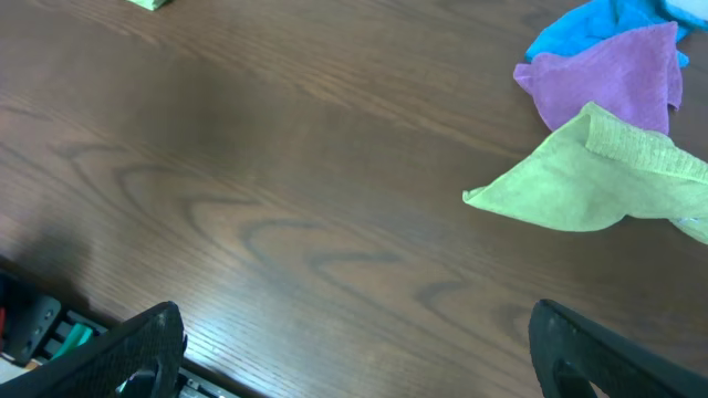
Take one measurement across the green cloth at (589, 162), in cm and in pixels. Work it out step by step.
Physical span ≈ 16.3 cm
Endpoints: (584, 230), (595, 104)
Apparent span = √((595 - 584)² + (230 - 104)²) = 126 px
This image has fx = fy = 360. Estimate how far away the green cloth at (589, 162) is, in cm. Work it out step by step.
Depth = focal length · physical span / apparent span = 360 · 16.3 / 126 = 46.6 cm
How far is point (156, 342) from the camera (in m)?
0.082
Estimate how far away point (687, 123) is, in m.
0.487
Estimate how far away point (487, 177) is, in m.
0.475
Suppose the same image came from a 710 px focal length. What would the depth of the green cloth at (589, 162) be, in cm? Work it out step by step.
Depth = focal length · physical span / apparent span = 710 · 16.3 / 126 = 91.8 cm
